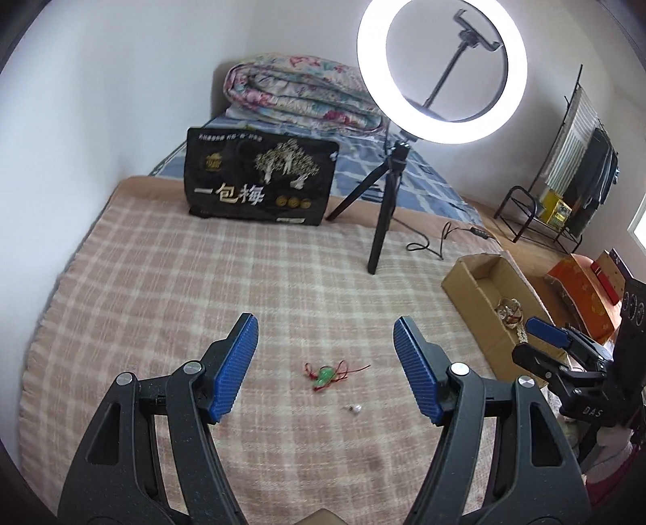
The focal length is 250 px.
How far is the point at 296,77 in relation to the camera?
0.787 metres

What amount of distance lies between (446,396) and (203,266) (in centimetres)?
31.0

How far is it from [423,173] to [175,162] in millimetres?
885

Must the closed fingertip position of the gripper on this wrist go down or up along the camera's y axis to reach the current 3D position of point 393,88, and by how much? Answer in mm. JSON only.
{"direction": "up", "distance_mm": 240}

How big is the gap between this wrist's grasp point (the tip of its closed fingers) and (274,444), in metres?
0.151

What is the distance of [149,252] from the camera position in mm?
287

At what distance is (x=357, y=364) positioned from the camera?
10.20 inches

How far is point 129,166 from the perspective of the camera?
1.226 feet

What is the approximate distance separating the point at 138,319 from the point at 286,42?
4.890ft

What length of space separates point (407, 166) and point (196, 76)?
0.859m

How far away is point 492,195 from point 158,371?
8.051 feet

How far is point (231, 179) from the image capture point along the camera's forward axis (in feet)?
1.129

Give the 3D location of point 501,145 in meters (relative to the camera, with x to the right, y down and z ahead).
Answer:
(1.436, -0.889, 1.490)

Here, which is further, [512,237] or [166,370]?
[512,237]

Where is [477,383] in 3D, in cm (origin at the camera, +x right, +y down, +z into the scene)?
(5.1, 4.2, 6.2)

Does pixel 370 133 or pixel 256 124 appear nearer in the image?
pixel 256 124

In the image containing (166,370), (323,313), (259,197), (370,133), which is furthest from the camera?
(370,133)

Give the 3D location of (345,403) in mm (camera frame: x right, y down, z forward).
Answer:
(22, 152, 222)

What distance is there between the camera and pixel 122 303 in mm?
220

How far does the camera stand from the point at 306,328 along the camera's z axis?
278 millimetres

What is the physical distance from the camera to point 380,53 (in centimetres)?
21.3

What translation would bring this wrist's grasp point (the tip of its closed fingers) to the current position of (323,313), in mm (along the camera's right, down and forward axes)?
(0, 37, 171)

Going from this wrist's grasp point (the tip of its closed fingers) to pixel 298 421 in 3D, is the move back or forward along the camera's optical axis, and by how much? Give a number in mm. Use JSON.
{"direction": "forward", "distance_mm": 67}

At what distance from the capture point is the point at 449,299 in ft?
1.234

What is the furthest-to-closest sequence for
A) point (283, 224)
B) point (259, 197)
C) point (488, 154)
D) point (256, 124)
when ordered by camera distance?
point (488, 154) > point (256, 124) > point (283, 224) > point (259, 197)

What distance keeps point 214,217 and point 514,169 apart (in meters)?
2.367

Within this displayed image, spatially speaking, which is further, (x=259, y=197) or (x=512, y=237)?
(x=512, y=237)
